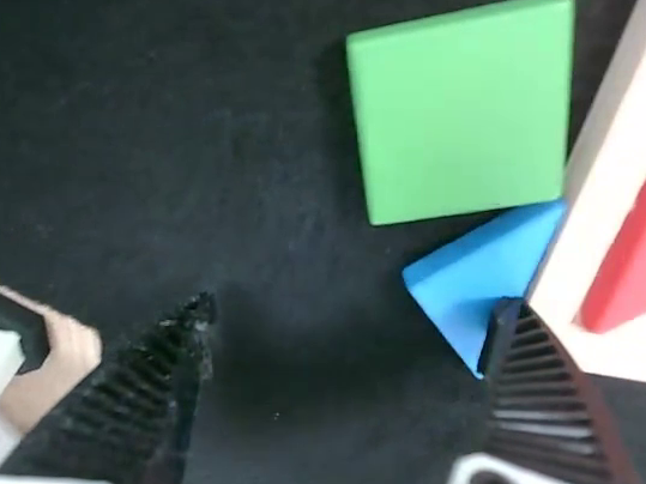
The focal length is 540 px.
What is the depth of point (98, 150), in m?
0.116
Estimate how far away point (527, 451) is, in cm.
8.1
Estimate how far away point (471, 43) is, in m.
0.090
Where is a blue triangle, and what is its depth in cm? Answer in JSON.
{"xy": [480, 286], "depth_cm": 11.7}
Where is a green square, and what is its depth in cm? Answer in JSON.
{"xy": [463, 104], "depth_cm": 9.5}
